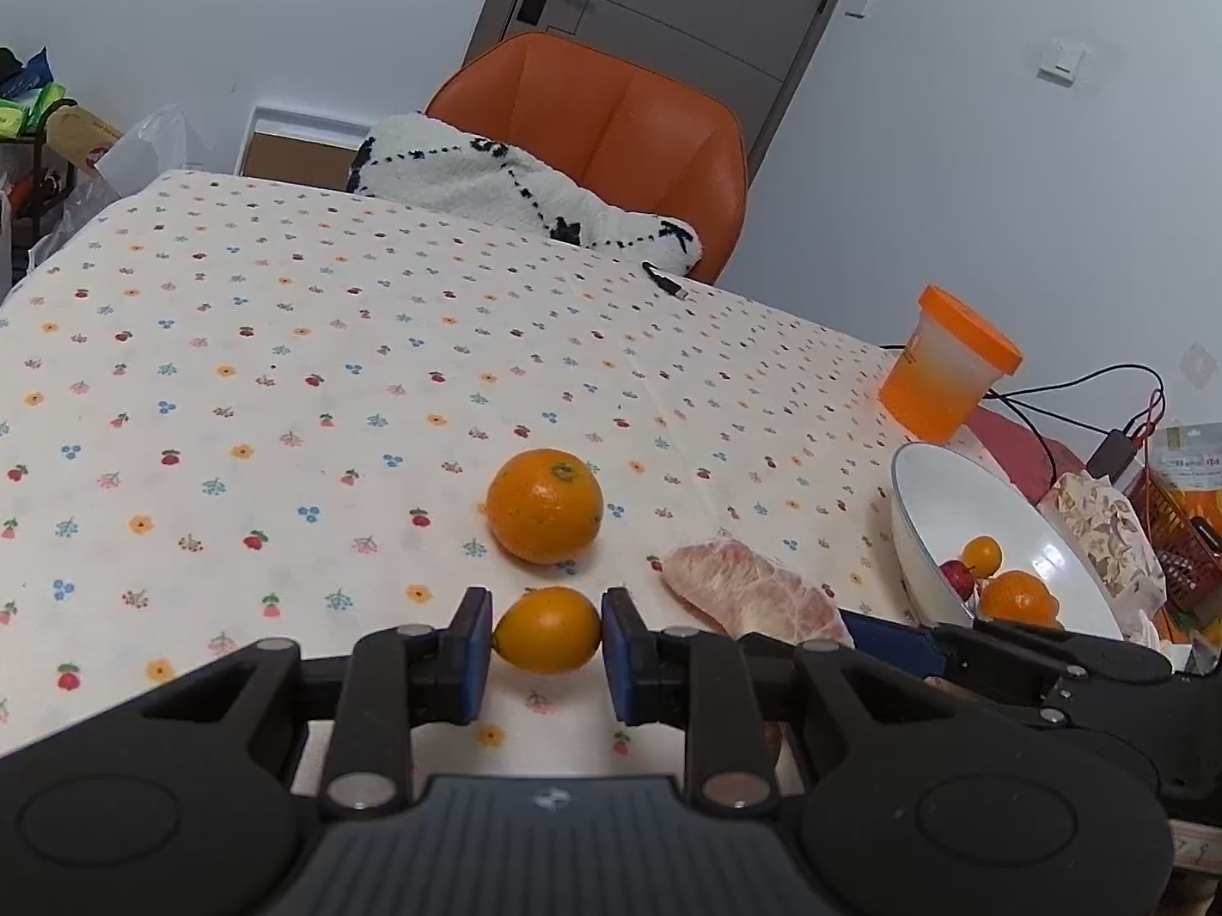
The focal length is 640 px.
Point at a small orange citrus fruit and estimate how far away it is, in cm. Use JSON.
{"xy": [544, 503], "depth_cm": 19.7}
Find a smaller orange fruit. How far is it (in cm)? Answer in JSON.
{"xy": [548, 632], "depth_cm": 14.9}
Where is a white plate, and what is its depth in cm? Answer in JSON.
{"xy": [944, 500], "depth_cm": 33.5}
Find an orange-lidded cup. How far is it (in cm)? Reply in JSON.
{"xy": [954, 357], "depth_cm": 41.8}
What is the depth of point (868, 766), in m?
0.059
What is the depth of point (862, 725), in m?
0.069
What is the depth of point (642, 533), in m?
0.247
